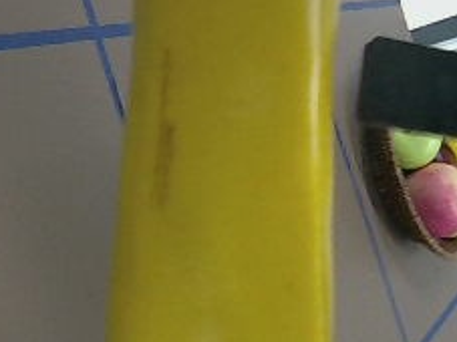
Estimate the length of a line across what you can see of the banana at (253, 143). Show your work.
Real span ≈ 2.8 cm
Edges: (125, 137), (331, 147)
Apparent span = √((331 − 125)² + (147 − 137)²) = 206 px
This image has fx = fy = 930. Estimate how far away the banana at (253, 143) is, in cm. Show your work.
Depth = focal length × real span ÷ apparent span = 930 × 2.8 ÷ 206 = 12.6 cm
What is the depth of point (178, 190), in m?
0.125
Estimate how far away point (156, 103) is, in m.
0.128
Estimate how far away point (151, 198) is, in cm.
12.7
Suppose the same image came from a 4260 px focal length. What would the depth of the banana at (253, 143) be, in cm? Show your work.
Depth = focal length × real span ÷ apparent span = 4260 × 2.8 ÷ 206 = 57.9 cm
